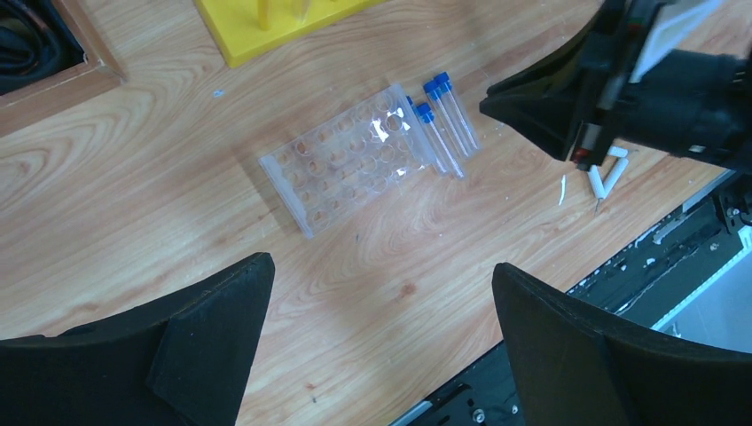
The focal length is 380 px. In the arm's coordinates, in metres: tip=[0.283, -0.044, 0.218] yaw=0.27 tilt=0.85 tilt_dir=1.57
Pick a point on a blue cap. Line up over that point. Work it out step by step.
Blue cap: at (424, 110)
Going straight down, the gripper lands at: (319, 222)
Gap right in the picture ≈ 0.097 m
Gap up in the picture ≈ 0.105 m
Picture right, in the arm's axes = (cos(yaw), sin(yaw)) = (cos(0.27), sin(0.27)) = (0.964, 0.267)
Picture up, in the arm's axes = (-sin(yaw), cos(yaw)) = (-0.267, 0.964)
Move = gap right × picture right + gap up × picture up = 0.097 × (0.964, 0.267) + 0.105 × (-0.267, 0.964) = (0.065, 0.127) m
Goal = tip + move = (0.283, -0.044) + (0.065, 0.127) = (0.348, 0.083) m
Distance to move = √(0.065² + 0.127²) = 0.143 m
Lined up to begin with (within 0.02 m)? 0.143 ≥ 0.02, so no
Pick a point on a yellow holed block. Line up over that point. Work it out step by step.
Yellow holed block: at (246, 44)
Going straight down, the gripper lands at: (319, 222)
Gap right in the picture ≈ -0.060 m
Gap up in the picture ≈ 0.142 m
Picture right, in the arm's axes = (cos(yaw), sin(yaw)) = (cos(0.27), sin(0.27)) = (0.964, 0.267)
Picture up, in the arm's axes = (-sin(yaw), cos(yaw)) = (-0.267, 0.964)
Move = gap right × picture right + gap up × picture up = -0.060 × (0.964, 0.267) + 0.142 × (-0.267, 0.964) = (-0.096, 0.121) m
Goal = tip + move = (0.283, -0.044) + (-0.096, 0.121) = (0.187, 0.077) m
Distance to move = √((-0.096)² + 0.121²) = 0.154 m
Lined up to begin with (within 0.02 m)? 0.154 ≥ 0.02, so no
